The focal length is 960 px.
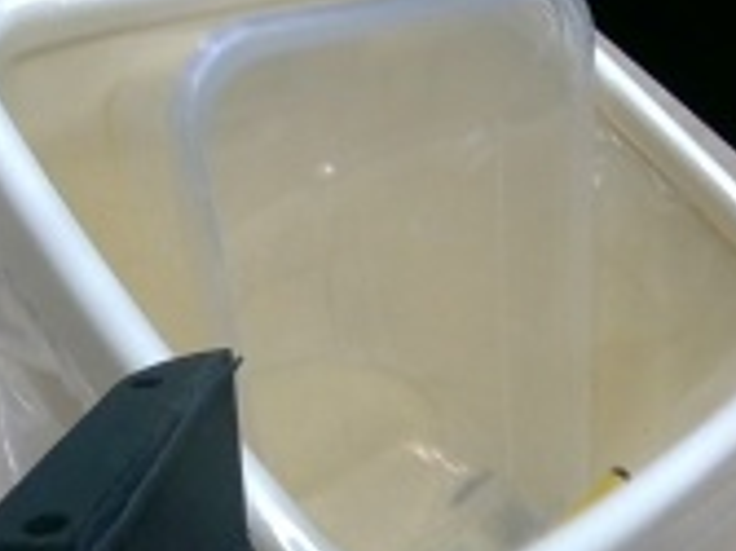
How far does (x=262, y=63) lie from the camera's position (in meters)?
0.223

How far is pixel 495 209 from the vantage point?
9.97 inches

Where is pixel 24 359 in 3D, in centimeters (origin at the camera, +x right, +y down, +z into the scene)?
(-6.7, 1.7, 19.5)

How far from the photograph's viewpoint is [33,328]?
0.186m

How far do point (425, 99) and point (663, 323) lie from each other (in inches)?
3.42

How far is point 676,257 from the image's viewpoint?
0.243 metres

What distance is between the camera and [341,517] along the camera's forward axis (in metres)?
0.295

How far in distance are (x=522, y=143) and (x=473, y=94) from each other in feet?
0.060

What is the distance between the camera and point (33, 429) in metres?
0.207

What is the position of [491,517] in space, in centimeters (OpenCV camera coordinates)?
(4.1, 7.9, 30.4)

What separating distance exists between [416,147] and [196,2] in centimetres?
6.1

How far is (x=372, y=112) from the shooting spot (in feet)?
0.775

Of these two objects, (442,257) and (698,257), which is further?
(442,257)

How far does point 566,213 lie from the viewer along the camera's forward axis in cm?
25.3

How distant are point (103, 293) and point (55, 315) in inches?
0.58

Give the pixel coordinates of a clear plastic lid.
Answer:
(420, 235)
